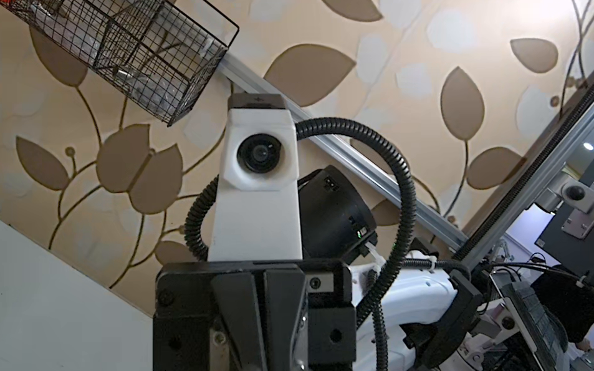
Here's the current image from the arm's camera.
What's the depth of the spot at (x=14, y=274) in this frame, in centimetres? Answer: Its depth is about 60.3 cm.
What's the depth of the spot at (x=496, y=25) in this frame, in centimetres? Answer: Its depth is about 67.3 cm.
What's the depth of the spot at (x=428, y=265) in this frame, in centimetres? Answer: Its depth is about 48.2 cm.
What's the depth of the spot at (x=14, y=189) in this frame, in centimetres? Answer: Its depth is about 72.3 cm.
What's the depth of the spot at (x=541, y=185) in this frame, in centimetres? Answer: Its depth is about 72.1 cm.
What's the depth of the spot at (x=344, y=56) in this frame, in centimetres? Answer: Its depth is about 67.4 cm.
